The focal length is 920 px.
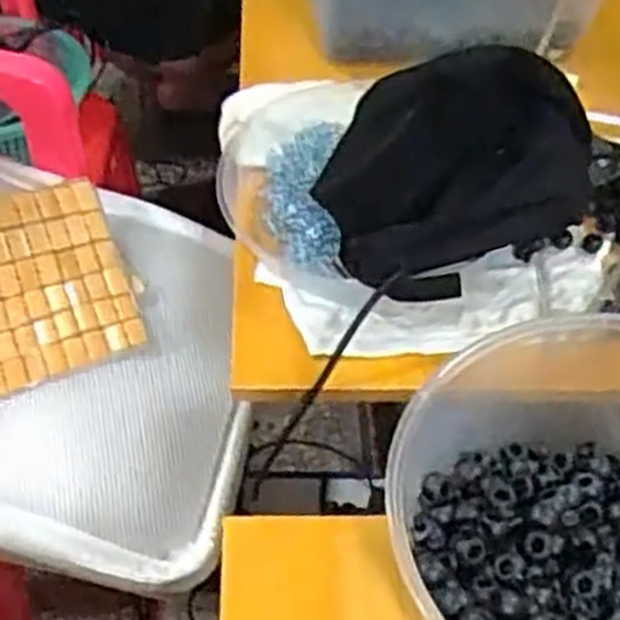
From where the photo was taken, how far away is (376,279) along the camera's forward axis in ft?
2.010

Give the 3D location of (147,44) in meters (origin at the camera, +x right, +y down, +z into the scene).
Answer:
(-0.225, -0.365, 1.287)

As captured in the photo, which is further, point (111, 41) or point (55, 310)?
point (111, 41)

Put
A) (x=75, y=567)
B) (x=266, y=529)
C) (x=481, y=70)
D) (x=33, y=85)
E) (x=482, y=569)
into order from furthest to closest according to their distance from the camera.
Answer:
1. (x=33, y=85)
2. (x=75, y=567)
3. (x=481, y=70)
4. (x=266, y=529)
5. (x=482, y=569)

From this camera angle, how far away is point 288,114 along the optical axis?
78.5 centimetres

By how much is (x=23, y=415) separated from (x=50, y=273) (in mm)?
142

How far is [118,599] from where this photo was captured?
1027 millimetres

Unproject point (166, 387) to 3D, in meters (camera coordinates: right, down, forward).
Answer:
(-0.125, 0.068, 0.801)

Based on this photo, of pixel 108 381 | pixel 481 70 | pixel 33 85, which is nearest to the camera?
pixel 481 70

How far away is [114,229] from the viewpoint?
936mm

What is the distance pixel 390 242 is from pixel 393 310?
0.073m

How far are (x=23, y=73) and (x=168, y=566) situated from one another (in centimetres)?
48.1

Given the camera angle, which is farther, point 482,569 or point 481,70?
point 481,70

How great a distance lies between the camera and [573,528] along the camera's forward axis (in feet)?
1.506

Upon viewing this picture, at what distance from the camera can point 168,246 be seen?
941 millimetres

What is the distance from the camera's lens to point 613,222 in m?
0.748

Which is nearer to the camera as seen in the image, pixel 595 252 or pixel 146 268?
pixel 595 252

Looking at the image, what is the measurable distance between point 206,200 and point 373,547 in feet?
3.671

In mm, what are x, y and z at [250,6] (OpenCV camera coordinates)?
(-69, -348, 1078)

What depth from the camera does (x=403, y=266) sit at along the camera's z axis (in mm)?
604

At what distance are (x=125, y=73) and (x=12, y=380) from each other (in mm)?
1006

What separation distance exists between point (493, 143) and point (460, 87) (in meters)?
0.043

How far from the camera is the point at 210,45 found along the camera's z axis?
1.281 metres
